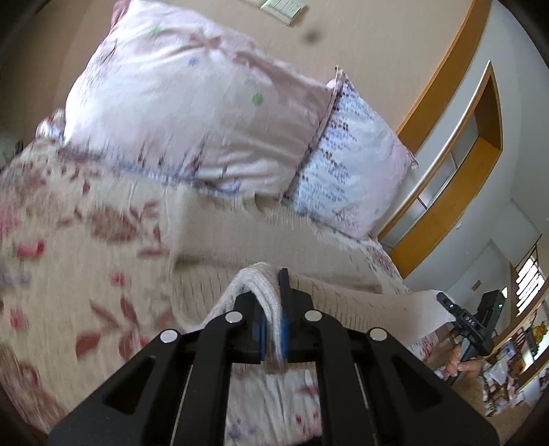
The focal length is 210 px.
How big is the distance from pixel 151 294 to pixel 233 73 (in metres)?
0.352

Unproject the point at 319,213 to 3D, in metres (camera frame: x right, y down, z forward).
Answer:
(0.129, -0.030, 0.576)

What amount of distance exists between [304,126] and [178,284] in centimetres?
39.5

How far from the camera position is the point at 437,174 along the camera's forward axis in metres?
1.369

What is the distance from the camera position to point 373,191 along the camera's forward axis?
23.13 inches

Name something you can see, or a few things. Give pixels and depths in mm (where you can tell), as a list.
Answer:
- floral bedspread (69, 247)
- cream knit sweater (240, 237): 355 mm
- pillows (192, 113): 291 mm

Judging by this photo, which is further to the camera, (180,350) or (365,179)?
(365,179)

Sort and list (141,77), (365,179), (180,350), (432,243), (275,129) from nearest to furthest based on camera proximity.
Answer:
(180,350) < (141,77) < (275,129) < (365,179) < (432,243)

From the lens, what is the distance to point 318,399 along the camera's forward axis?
184mm

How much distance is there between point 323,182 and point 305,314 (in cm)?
49.1

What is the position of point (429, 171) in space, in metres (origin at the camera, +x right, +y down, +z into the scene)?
(0.762, -0.258, 0.796)

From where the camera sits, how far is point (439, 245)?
145.9 cm

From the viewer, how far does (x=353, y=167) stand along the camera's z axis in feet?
1.746

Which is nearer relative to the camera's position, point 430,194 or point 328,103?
point 328,103

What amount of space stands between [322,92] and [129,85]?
39.5 cm

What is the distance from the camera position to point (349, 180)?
0.546 metres

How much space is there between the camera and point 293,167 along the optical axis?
0.489 m

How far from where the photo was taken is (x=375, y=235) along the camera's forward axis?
0.897 meters
